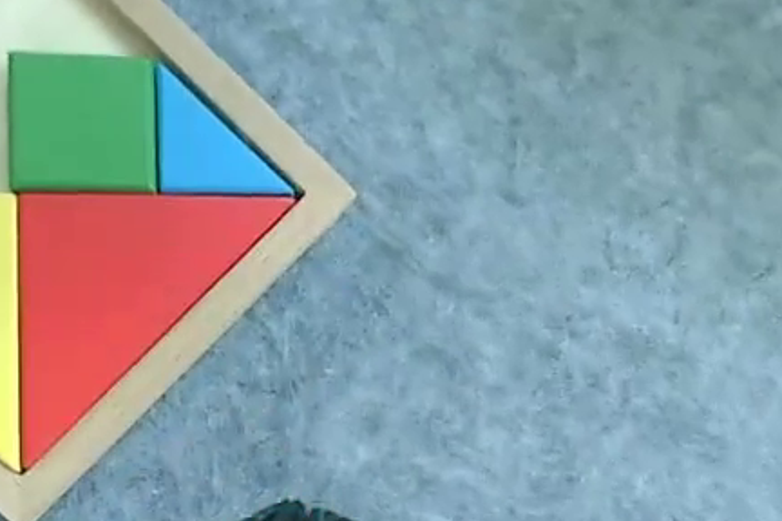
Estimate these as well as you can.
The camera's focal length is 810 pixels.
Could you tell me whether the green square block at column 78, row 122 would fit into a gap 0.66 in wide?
No

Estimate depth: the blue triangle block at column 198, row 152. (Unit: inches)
8.1 in

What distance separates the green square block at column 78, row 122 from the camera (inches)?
7.9 in

